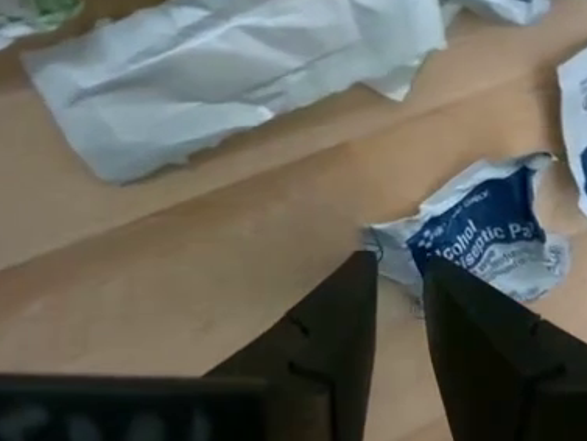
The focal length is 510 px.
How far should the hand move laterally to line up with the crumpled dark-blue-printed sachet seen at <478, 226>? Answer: Looks like 0.018 m right.
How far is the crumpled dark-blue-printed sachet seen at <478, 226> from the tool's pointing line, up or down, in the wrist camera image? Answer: That's 0.012 m up, gripper frame.
